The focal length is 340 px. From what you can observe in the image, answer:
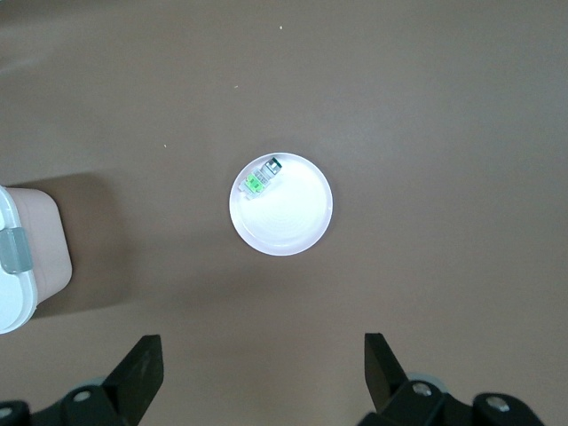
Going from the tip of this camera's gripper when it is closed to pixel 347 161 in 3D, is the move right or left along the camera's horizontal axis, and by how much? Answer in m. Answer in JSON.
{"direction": "right", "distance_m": 0.121}

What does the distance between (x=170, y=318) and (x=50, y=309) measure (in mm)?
238

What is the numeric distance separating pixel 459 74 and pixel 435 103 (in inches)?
2.51

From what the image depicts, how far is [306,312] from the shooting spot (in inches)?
25.63

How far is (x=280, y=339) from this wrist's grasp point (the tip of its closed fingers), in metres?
0.53

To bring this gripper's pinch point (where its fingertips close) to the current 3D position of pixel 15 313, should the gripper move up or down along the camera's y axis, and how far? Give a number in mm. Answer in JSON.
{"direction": "down", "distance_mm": 86}

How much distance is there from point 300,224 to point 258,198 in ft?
0.29

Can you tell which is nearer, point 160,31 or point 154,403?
point 160,31

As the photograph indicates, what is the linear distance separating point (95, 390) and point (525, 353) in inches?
30.68

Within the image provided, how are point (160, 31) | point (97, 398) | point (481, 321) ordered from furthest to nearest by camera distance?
point (481, 321) > point (160, 31) > point (97, 398)

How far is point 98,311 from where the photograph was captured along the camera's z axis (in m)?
0.66

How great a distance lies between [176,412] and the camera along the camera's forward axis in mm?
677

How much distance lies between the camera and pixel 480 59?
59.9 cm

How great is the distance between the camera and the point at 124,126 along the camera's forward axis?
2.046ft

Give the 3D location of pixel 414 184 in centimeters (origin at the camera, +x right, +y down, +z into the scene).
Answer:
(23.4, -5.5, 62.3)

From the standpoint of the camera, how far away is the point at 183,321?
65.8 centimetres

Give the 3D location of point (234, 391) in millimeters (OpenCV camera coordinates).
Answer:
(-101, 349, 670)

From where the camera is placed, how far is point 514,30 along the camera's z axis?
59.3 centimetres

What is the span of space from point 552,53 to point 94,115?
2.696 ft

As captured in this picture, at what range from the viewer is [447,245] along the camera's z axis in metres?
0.63

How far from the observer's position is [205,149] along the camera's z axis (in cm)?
62.5

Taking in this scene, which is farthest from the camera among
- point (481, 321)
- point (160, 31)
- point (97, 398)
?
point (481, 321)

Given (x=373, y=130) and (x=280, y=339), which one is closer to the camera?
(x=373, y=130)

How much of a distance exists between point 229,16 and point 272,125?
0.20 metres

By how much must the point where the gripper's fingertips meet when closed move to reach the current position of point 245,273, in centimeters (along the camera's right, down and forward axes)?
(-6.6, 5.2, 48.2)

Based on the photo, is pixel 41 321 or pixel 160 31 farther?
pixel 41 321

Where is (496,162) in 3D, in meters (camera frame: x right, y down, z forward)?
(0.380, -0.093, 0.616)
